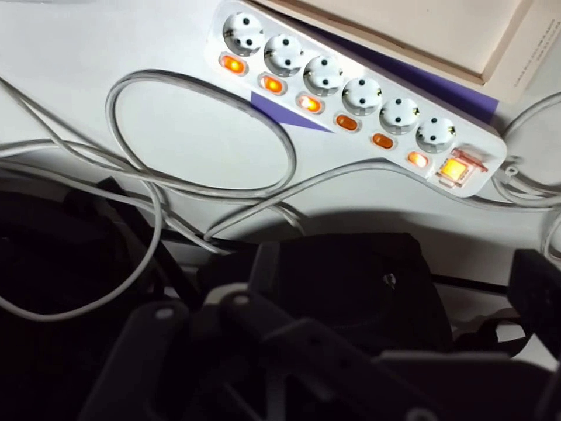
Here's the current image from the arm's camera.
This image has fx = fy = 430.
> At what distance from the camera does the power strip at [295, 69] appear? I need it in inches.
Roughly 16.8 in
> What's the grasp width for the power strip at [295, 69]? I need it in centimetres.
Roughly 7.6 cm
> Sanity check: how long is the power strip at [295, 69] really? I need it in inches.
Roughly 12.3 in
